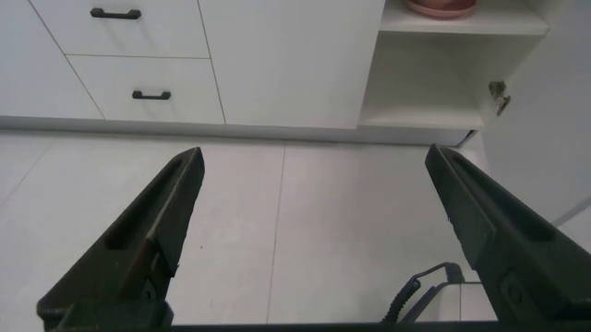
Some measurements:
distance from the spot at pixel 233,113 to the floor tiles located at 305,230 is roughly 380 mm
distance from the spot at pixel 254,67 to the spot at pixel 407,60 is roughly 628 mm
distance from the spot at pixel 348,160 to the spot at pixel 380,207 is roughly 182 mm
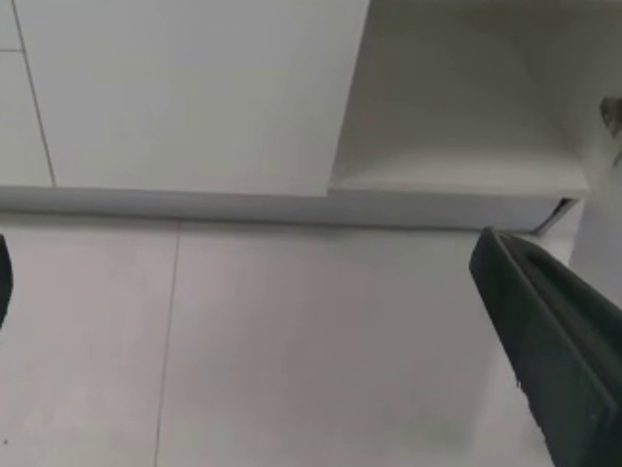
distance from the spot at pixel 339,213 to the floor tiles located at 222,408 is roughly 373 mm
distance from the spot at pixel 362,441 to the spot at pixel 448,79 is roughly 629 mm
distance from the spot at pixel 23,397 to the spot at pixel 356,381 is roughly 431 mm
